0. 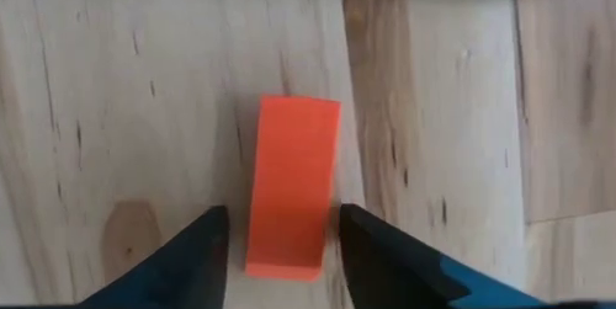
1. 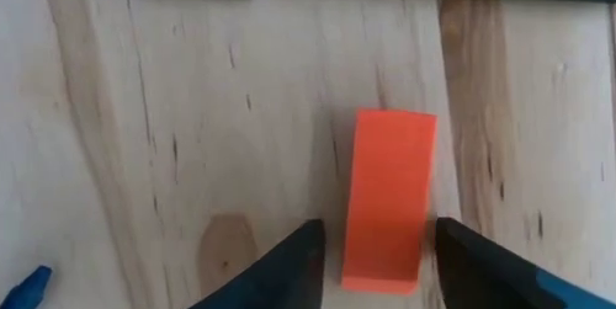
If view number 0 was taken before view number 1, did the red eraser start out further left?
yes

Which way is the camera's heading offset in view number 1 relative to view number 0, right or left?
left

